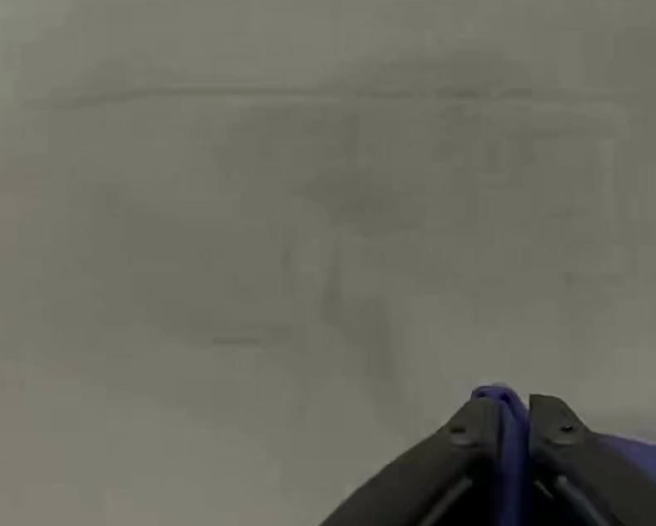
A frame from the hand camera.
<question>How far away does the spot at pixel [594, 340] sit from the point where this was shot?</question>
<answer>about 13.4 centimetres</answer>
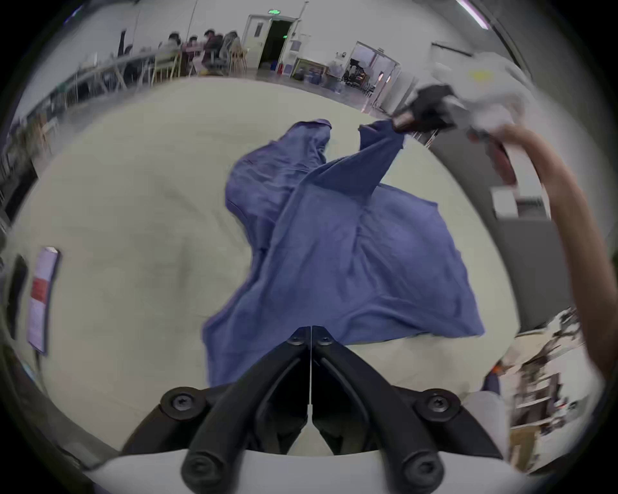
<question>How far away does the spot at pixel [442, 319] sit from the point where this was shot?</question>
<answer>about 26.6 centimetres</answer>
